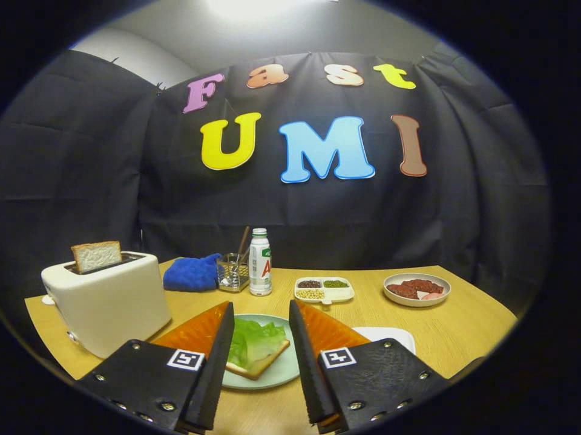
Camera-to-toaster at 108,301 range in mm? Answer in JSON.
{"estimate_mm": 156}
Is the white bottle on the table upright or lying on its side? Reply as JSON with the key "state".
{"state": "upright"}
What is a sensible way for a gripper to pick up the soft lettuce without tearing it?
Pinch it gently, lift slowly
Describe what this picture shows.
A two-fingered gripper faces a wooden table with a toaster, a plate of bread and lettuce, a bottle, a blue cloth and dishes of food, in front of a black curtain with colourful letters.
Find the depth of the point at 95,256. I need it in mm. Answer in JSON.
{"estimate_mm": 199}
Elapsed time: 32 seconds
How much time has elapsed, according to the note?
The elapsed time is 32 seconds.
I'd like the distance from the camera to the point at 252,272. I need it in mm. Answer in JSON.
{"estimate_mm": 495}
